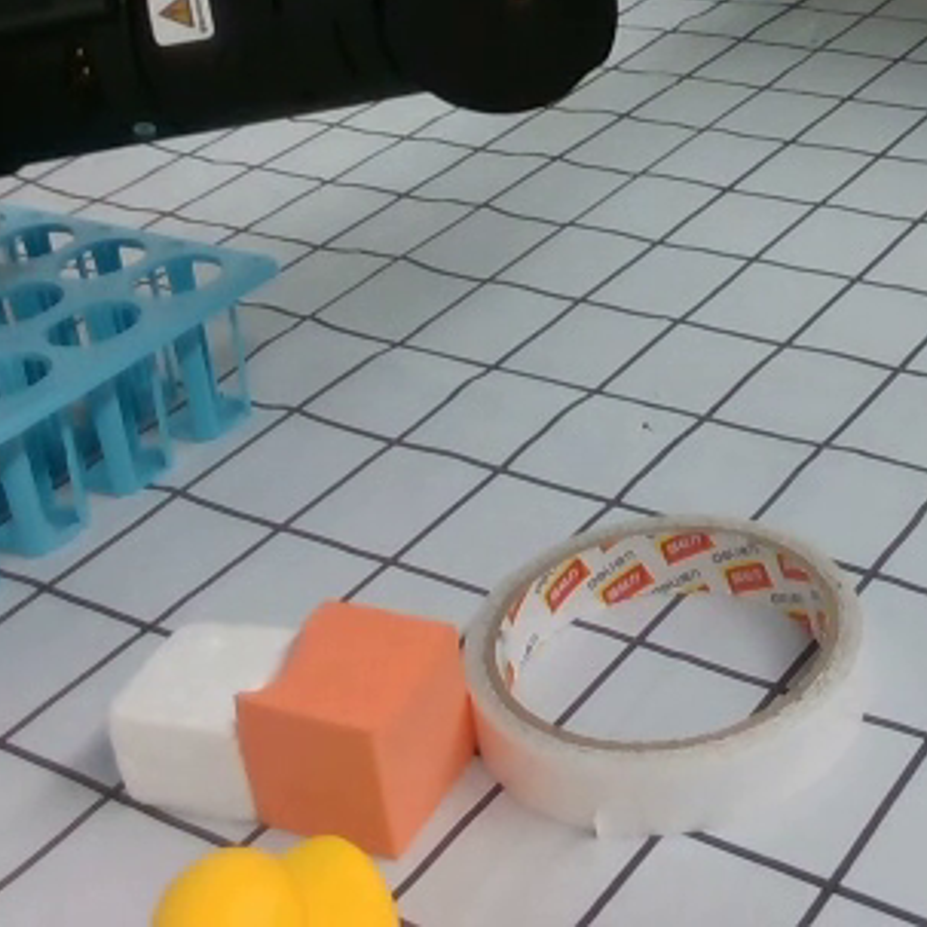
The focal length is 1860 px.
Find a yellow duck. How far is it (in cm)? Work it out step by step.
Pixel: (325, 882)
Edges: (175, 882), (383, 882)
Apparent size = 383 - 175 = 208 px
Actual size ≈ 3.8 cm
Distance from the camera = focal length × actual size / apparent size = 1860 × 3.8 / 208 = 34.0 cm
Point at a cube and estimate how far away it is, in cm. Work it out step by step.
Pixel: (359, 735)
Edges: (243, 697), (472, 754)
Apparent size = √((472 - 243)² + (754 - 697)²) = 236 px
Actual size ≈ 5.2 cm
Distance from the camera = focal length × actual size / apparent size = 1860 × 5.2 / 236 = 41.0 cm
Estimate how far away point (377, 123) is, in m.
0.807
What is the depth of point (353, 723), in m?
0.376
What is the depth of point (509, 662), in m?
0.435
